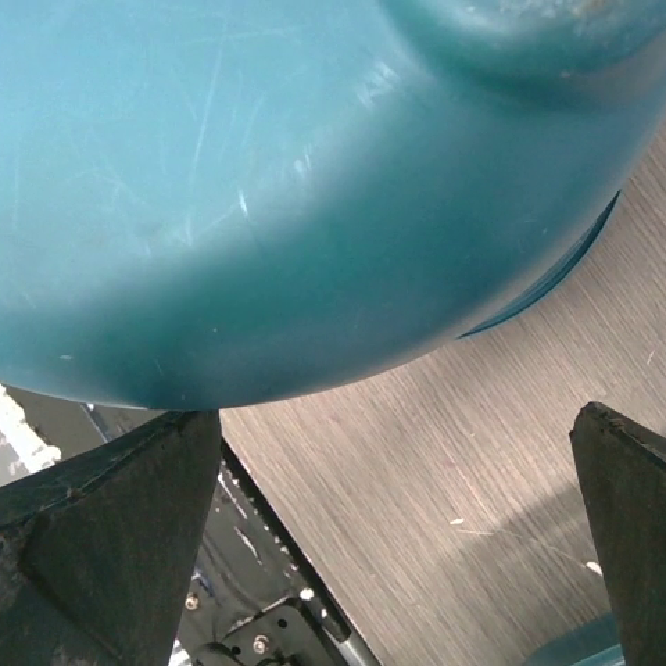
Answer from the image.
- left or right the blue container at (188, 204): Left
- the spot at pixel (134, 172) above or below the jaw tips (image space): Above
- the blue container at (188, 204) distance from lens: 0.087 m
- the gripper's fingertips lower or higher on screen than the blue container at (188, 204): Lower
